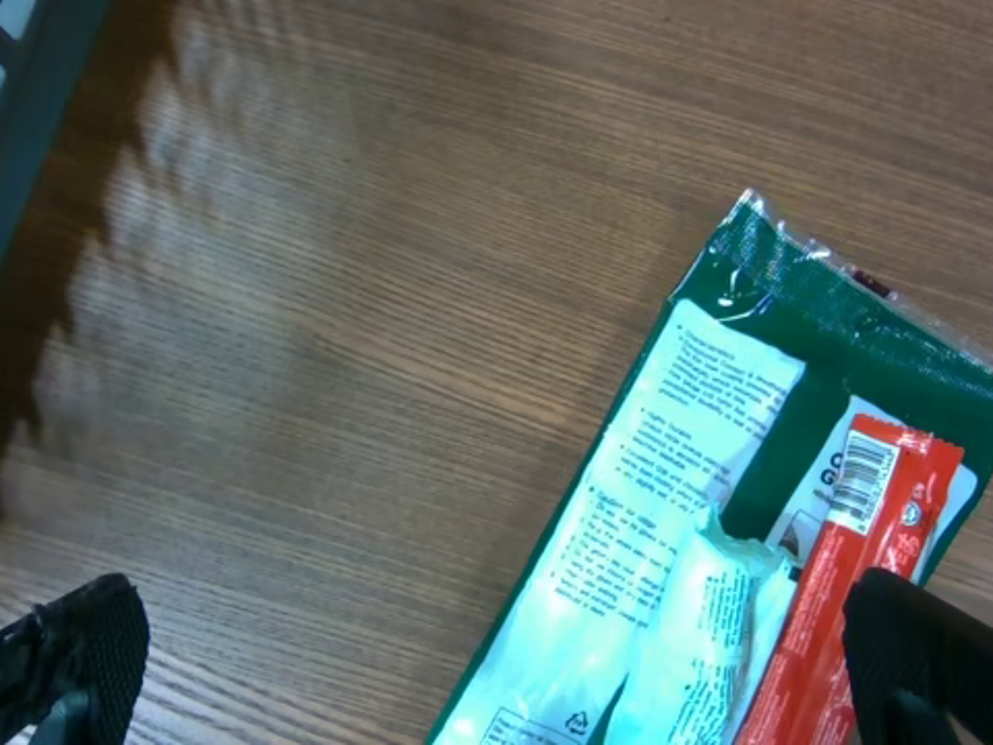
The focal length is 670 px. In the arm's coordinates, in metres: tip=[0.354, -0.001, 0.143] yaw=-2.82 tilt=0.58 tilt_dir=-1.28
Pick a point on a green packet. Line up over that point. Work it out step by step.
Green packet: pixel (791, 348)
Going straight down, the gripper lands at: (487, 518)
Error right in the picture ~ 0.110 m
Error up in the picture ~ 0.062 m
Picture right, in the arm's axes = (cos(yaw), sin(yaw)) = (cos(-2.82), sin(-2.82)) = (-0.949, -0.316)
Picture up, in the arm's axes = (-sin(yaw), cos(yaw)) = (0.316, -0.949)
Move = error right * picture right + error up * picture up = 0.110 * (-0.949, -0.316) + 0.062 * (0.316, -0.949) = (-0.085, -0.094) m
Target = tip + move = (0.354, -0.001) + (-0.085, -0.094) = (0.269, -0.095) m
Length of the move = sqrt((-0.085)**2 + (-0.094)**2) = 0.127 m
Lined up before the move (within 0.02 m)? 0.127 >= 0.02, so no
